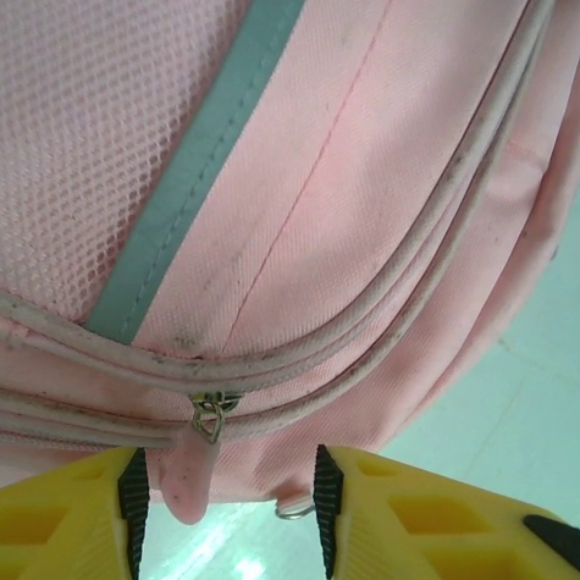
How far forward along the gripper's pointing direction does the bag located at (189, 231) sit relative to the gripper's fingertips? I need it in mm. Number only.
23
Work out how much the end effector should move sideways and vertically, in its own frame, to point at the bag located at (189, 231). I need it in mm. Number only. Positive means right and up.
[-9, 41]
